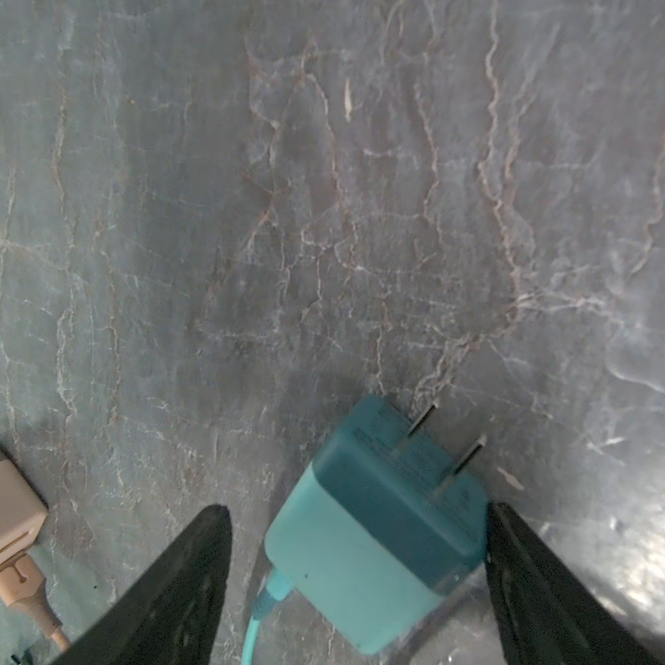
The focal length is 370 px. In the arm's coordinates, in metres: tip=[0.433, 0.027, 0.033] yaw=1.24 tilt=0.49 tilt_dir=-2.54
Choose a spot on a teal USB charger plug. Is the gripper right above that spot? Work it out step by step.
Teal USB charger plug: at (377, 532)
Where the gripper would land: (354, 530)
Offset right in the image: about 0.009 m
Offset up in the image: about 0.007 m
Image right, in the arm's axes = (cos(yaw), sin(yaw)) = (cos(1.24), sin(1.24)) = (0.325, 0.946)
Image up, in the arm's axes = (-sin(yaw), cos(yaw)) = (-0.946, 0.325)
Move = offset right * image right + offset up * image up = 0.009 * (0.325, 0.946) + 0.007 * (-0.946, 0.325) = (-0.004, 0.011) m
New position = tip + move = (0.433, 0.027) + (-0.004, 0.011) = (0.429, 0.038) m
Length of the move = sqrt((-0.004)^2 + 0.011^2) = 0.012 m
Lined up (within 0.02 m)? 0.012 < 0.02, so yes
